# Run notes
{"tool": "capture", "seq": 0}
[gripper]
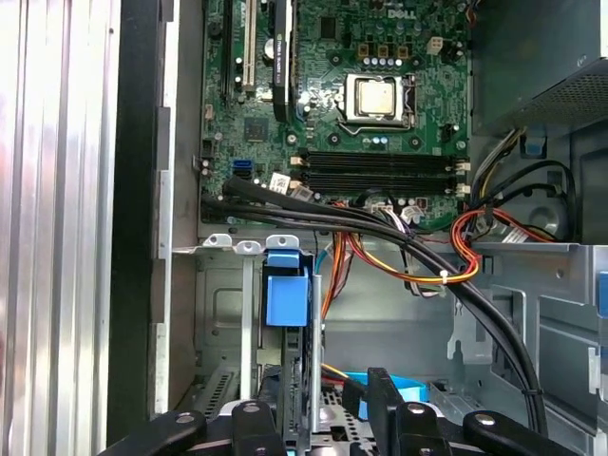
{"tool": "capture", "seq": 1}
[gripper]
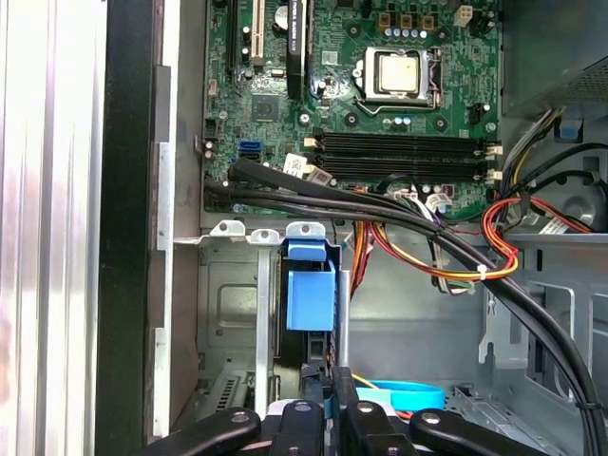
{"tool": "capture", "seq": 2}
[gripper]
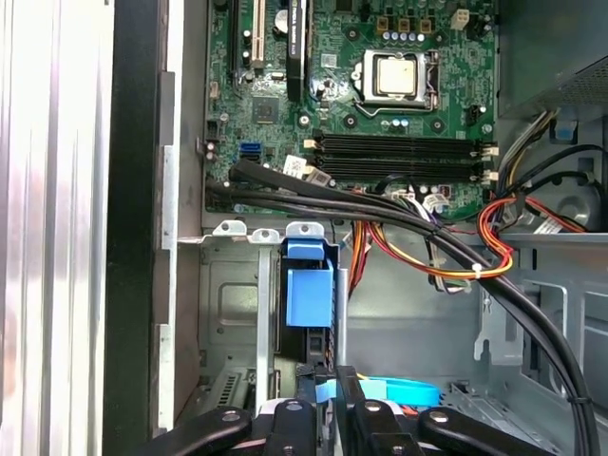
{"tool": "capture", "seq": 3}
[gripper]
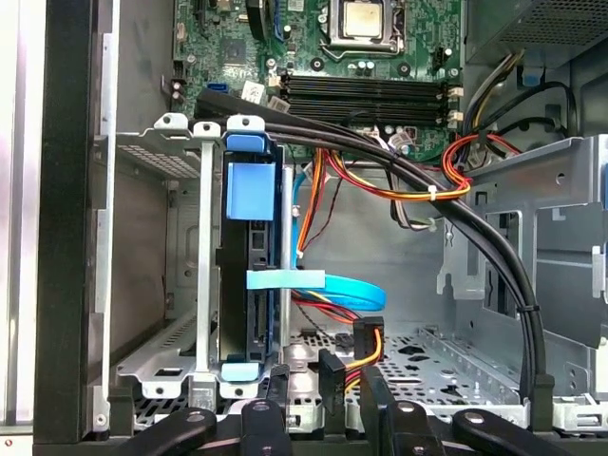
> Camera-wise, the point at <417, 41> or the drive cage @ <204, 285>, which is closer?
The drive cage @ <204, 285>
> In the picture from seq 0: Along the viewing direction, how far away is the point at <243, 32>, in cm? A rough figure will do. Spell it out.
Thirty-four centimetres
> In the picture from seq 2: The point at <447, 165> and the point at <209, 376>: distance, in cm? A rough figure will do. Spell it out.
Twenty-seven centimetres
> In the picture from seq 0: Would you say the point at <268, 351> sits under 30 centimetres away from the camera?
Yes
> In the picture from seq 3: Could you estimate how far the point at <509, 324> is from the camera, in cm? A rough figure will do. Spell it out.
Twenty-five centimetres
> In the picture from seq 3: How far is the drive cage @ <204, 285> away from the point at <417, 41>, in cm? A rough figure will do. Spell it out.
Twenty-eight centimetres
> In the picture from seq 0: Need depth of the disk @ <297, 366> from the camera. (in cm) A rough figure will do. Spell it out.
Twenty centimetres
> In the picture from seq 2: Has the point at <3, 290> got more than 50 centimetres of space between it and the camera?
No
